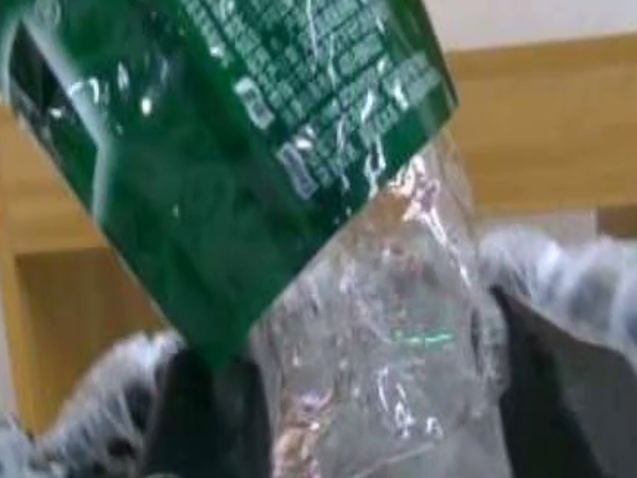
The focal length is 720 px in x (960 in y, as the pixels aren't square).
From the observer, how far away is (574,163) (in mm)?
541

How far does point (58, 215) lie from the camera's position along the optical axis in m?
0.558

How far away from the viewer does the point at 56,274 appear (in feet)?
2.053

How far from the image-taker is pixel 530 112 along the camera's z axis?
54.1 centimetres

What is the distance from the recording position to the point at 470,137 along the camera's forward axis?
1.778ft
